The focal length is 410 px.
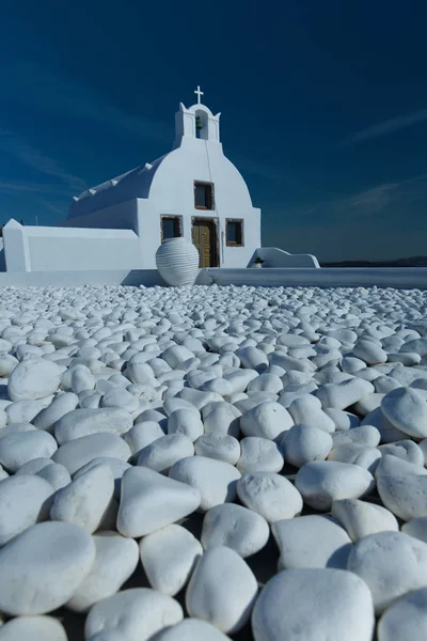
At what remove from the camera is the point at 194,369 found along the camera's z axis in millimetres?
1651

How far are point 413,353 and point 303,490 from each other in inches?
47.3

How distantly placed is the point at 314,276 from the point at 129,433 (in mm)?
5744

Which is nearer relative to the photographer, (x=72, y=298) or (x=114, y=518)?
(x=114, y=518)

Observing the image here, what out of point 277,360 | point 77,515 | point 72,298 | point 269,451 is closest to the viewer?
point 77,515

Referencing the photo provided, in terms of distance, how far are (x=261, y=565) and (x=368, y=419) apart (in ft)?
1.90

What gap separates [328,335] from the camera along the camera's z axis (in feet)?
7.38

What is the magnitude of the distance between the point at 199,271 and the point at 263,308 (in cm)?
434

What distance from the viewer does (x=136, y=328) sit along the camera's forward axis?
2529 millimetres

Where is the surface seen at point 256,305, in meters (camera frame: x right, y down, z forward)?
(0.39, -0.14, 3.70)

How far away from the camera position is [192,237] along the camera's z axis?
10258 millimetres

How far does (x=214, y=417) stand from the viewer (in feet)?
3.73

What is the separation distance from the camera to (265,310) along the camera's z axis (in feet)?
10.9

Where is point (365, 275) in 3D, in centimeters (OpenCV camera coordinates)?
(221, -66, 597)

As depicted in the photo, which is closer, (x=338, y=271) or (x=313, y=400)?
(x=313, y=400)

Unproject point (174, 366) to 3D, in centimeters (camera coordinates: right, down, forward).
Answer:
(-17, 20, 175)

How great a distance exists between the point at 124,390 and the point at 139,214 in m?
8.69

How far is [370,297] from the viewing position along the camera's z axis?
4359mm

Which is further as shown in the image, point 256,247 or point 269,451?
point 256,247

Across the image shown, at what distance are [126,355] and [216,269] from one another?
5947mm

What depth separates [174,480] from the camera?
2.57ft

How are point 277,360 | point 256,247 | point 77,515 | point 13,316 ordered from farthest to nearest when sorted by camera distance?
point 256,247, point 13,316, point 277,360, point 77,515

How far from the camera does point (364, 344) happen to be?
176cm
